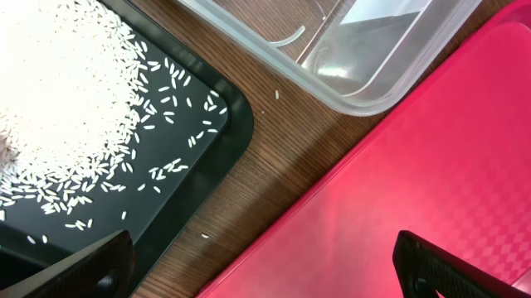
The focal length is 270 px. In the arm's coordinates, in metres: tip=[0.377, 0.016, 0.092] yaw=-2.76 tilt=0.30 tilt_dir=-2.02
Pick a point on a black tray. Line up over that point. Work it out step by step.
Black tray: at (224, 124)
Where the gripper would land: (233, 162)
Error right in the image ≈ -0.004 m
Error up in the image ≈ 0.027 m
Image right, in the arm's axes = (cos(yaw), sin(yaw)) = (cos(-2.76), sin(-2.76)) = (-0.928, -0.372)
Image up, in the arm's axes = (-sin(yaw), cos(yaw)) = (0.372, -0.928)
Move = error right * image right + error up * image up = -0.004 * (-0.928, -0.372) + 0.027 * (0.372, -0.928) = (0.014, -0.024) m
Target = tip + move = (0.377, 0.016) + (0.014, -0.024) = (0.391, -0.008) m
Length of the move = sqrt(0.014^2 + (-0.024)^2) = 0.028 m
Lined up before moving (within 0.02 m)? 0.028 >= 0.02, so no
